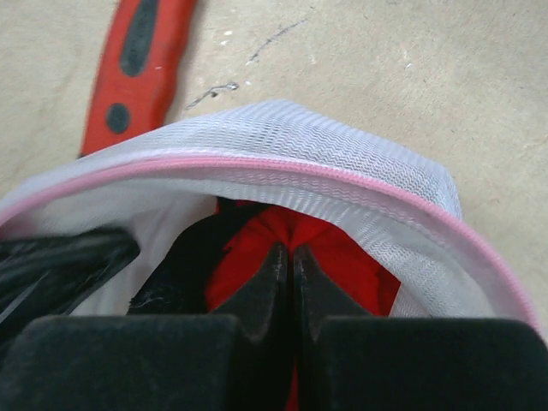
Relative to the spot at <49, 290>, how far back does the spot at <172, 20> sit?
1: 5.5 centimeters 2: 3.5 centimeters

1

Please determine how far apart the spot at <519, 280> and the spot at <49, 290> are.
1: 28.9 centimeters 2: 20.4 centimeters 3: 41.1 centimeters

2

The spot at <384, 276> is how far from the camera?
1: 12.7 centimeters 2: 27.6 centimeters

1

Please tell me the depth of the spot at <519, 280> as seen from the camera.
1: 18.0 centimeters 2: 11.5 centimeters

1

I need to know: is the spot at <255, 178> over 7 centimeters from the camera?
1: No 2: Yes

2

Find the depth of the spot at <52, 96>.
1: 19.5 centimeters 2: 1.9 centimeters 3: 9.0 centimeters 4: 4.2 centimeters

1

